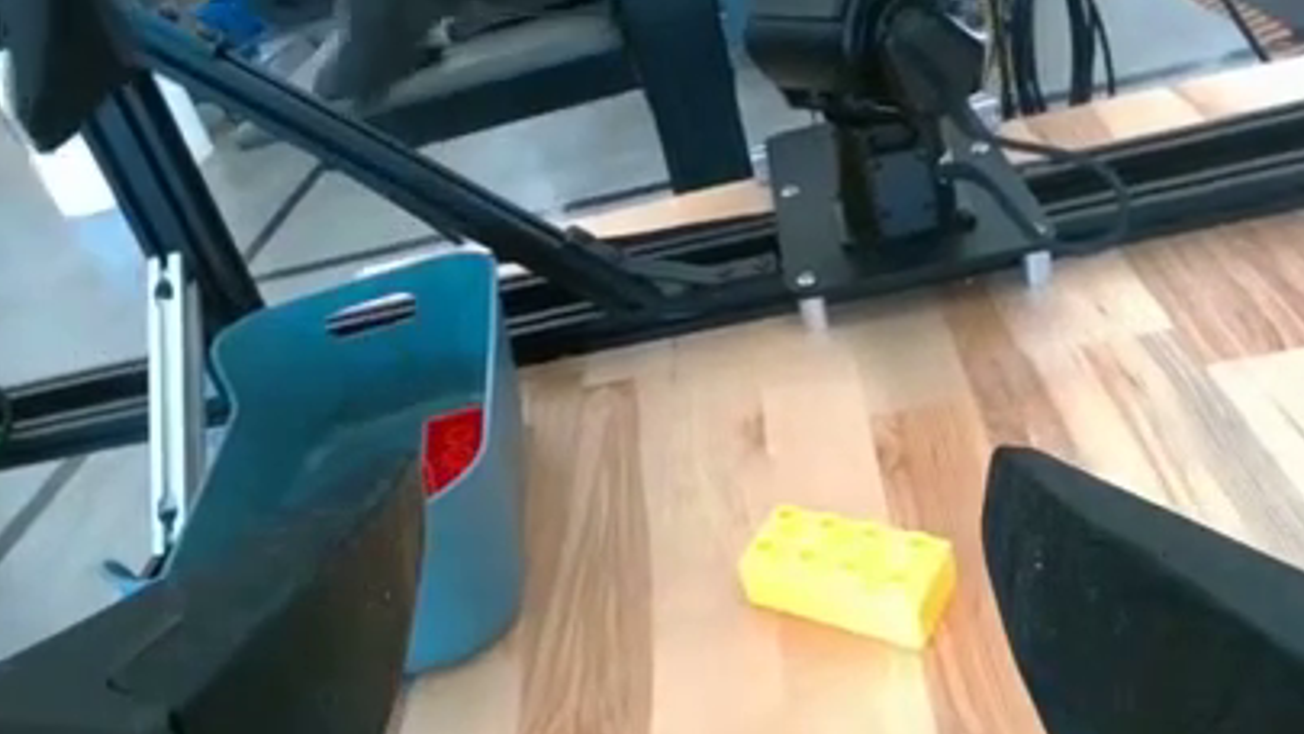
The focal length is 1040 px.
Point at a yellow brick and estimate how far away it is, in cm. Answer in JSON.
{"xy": [858, 574], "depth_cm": 33.6}
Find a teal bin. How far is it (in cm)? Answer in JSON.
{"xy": [362, 371], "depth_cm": 52.5}
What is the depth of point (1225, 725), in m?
0.070
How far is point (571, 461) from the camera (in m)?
0.472
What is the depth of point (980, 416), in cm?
42.0
